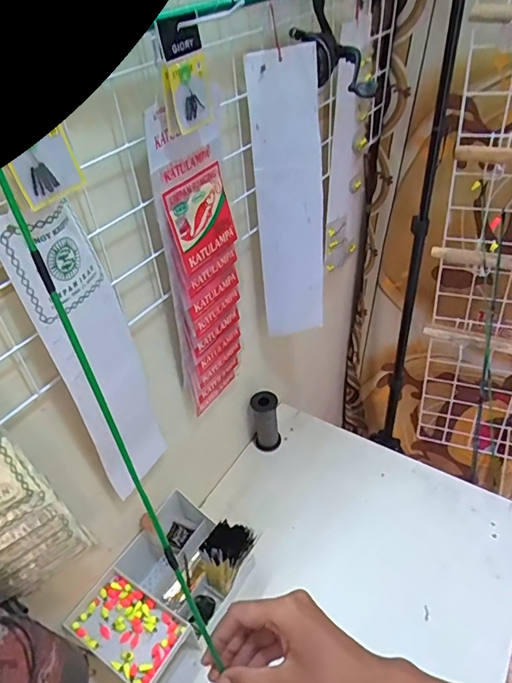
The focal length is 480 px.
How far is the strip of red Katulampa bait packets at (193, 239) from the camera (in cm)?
60.1
